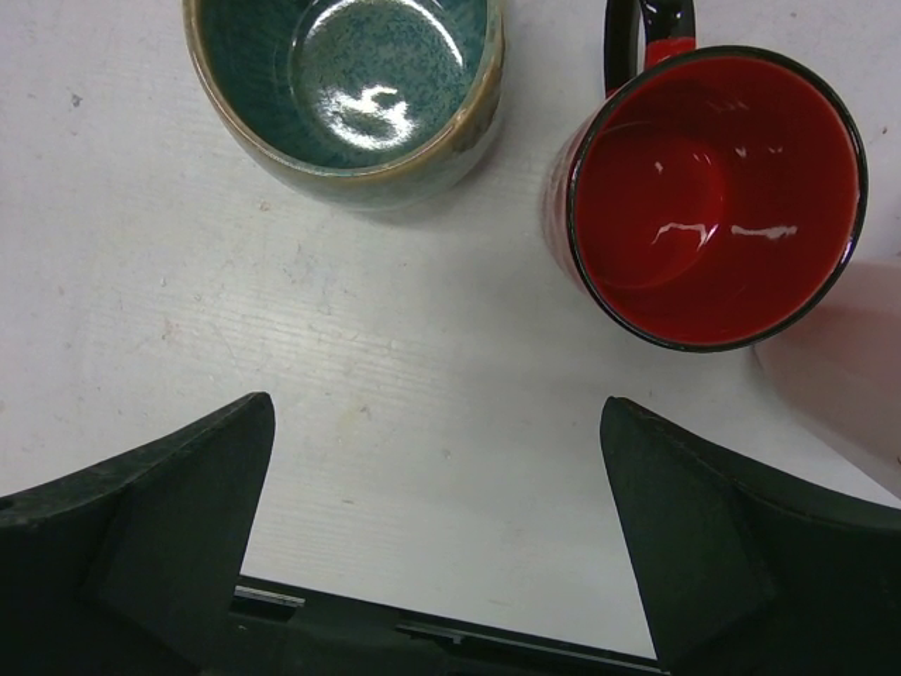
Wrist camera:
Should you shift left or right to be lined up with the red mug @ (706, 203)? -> Right.
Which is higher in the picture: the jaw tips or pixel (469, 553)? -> The jaw tips.
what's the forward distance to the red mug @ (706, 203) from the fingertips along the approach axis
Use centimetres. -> About 11.4 centimetres.
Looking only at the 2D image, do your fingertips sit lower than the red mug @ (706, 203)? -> Yes.
